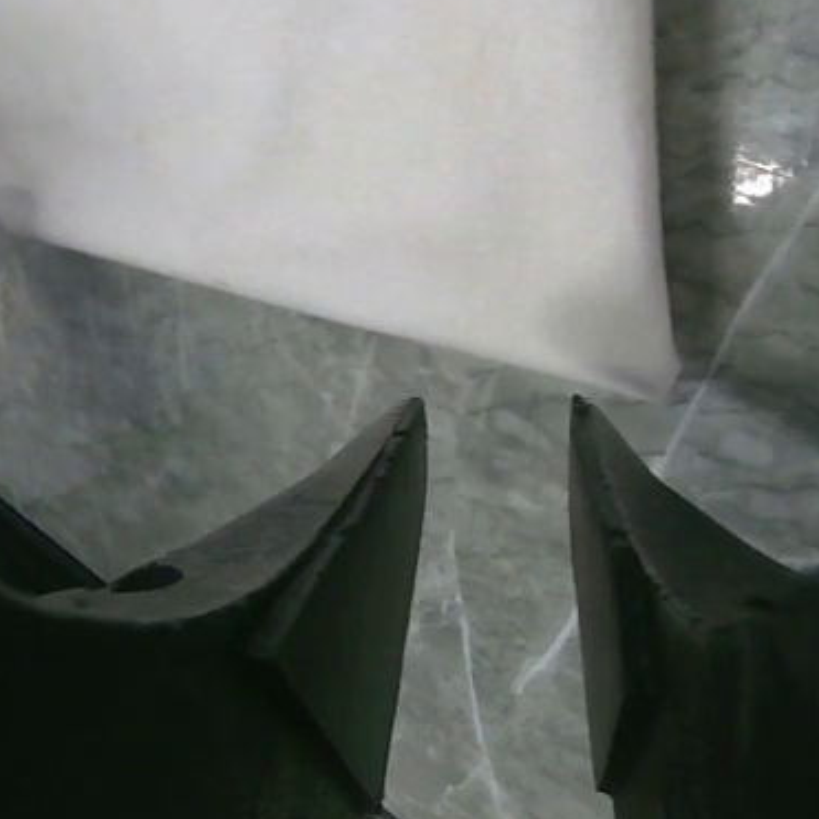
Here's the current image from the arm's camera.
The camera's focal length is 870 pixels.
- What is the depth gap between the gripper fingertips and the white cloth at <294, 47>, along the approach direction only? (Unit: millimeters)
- 66 millimeters.
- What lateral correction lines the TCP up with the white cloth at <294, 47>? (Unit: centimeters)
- Left by 4.0 centimeters.
